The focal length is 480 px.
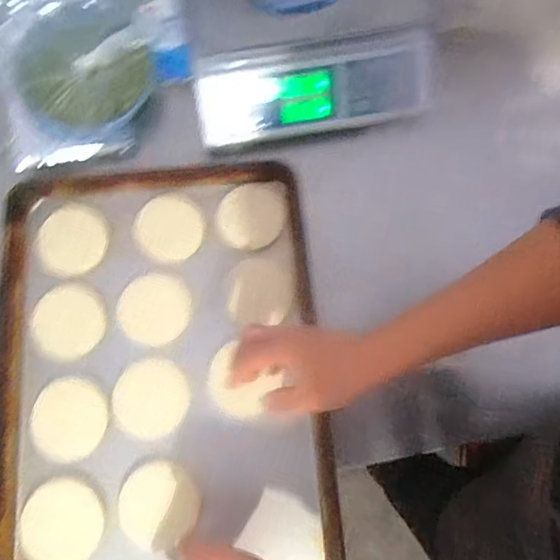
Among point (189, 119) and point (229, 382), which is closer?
point (229, 382)

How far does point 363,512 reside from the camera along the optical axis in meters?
1.42

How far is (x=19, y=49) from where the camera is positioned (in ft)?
2.16

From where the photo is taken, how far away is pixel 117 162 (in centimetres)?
66.8

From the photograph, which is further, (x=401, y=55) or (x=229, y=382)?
(x=401, y=55)

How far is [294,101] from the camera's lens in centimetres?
66.8

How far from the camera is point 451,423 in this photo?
0.64m

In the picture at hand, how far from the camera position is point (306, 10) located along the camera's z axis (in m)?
0.64

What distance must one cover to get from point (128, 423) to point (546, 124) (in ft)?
2.46

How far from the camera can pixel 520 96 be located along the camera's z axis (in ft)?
2.43

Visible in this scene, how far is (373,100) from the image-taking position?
684mm

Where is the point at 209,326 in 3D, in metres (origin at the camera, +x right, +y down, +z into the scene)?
(-0.095, 0.061, 0.639)

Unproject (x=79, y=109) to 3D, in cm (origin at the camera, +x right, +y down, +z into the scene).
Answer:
(-28.7, -24.5, 66.3)

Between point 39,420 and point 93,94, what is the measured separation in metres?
0.44

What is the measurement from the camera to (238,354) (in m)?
0.50

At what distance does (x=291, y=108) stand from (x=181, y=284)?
292 millimetres

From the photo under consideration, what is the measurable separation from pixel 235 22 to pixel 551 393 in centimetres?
64.3

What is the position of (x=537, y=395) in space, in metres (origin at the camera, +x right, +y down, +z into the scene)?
(0.328, 0.146, 0.640)

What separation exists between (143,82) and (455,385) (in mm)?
595

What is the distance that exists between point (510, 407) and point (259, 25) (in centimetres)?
60.6

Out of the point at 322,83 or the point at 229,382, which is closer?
the point at 229,382
